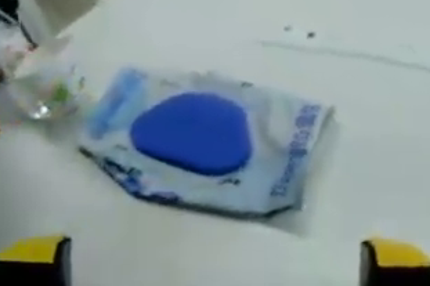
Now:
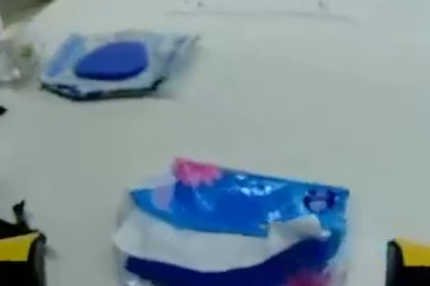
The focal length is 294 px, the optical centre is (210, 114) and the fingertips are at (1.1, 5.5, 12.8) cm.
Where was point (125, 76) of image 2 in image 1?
[215, 173]
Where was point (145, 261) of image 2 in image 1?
out of view
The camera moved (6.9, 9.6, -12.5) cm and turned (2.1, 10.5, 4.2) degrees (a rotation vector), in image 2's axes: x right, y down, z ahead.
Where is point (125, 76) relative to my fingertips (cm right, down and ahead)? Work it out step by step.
Match in image 1: (215, 173)
Lens distortion: small
Corrected for the turn = (215, 173) rotated by (-2.1, -10.5, -4.2) degrees = (165, 187)
Disparity in y = 187 - 76 = 111 px
Pixels from centre = 187 - 114 = 73 px
Depth = (focal length * move down - pixels from centre * move ahead) / disparity = (294 * 9.6 - 73 * (-12.5)) / 111 = (2822.4 - (-912.5)) / 111 = 3734.9 / 111 = 33.6 cm
Right of the camera: about -10.1 cm
Down from the camera: about -4.5 cm
Offset = (right, down, depth) - fingertips = (-10.1, -4.5, 33.6) - (1.1, 5.5, 12.8) = (-11.2, -10.0, 20.8) cm
Would the fingertips close on that exact spot? no
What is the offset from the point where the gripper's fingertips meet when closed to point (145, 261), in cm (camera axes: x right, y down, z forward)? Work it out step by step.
Match in image 1: out of view, so can't triangulate
Depth: about 15.6 cm
Right of the camera: about -3.8 cm
Down from the camera: about 8.8 cm
Offset = (right, down, depth) - fingertips = (-3.8, 8.8, 15.6) - (1.1, 5.5, 12.8) = (-4.9, 3.3, 2.8) cm
Would the fingertips close on that exact spot? no
